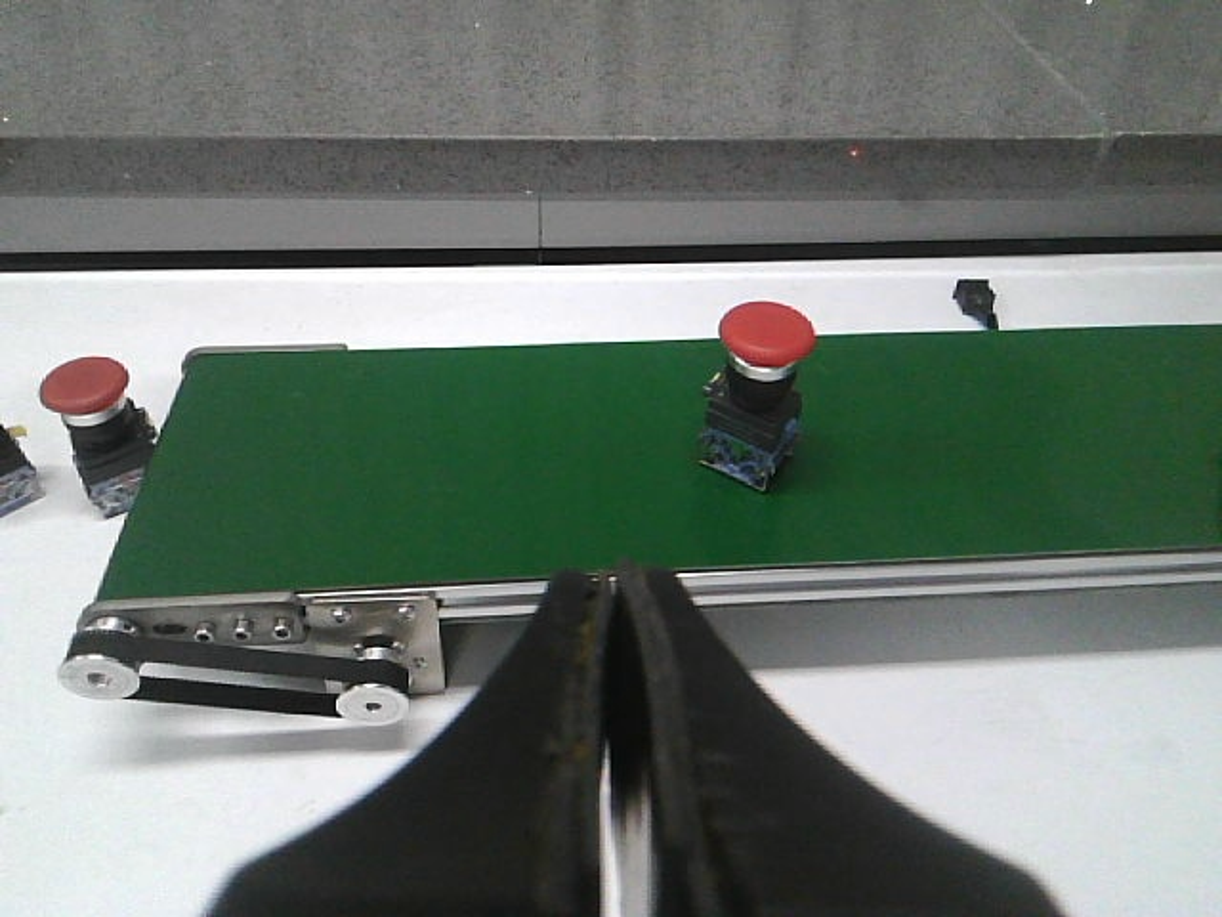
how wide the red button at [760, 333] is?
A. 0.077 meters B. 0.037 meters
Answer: B
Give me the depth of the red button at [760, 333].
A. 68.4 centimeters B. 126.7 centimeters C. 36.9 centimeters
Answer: C
